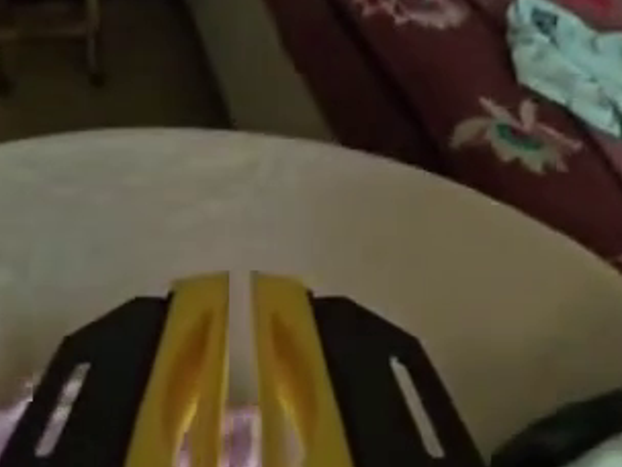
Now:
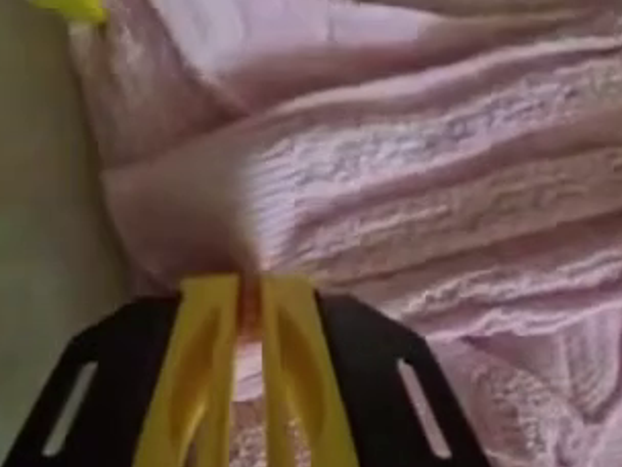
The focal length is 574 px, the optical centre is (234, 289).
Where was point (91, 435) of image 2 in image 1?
on the gripper
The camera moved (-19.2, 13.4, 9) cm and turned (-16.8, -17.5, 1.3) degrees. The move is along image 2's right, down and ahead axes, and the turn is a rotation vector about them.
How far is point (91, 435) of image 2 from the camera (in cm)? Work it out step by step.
Same point in image 1: it moves with the camera, so can't triangulate
Depth ≈ 8.1 cm
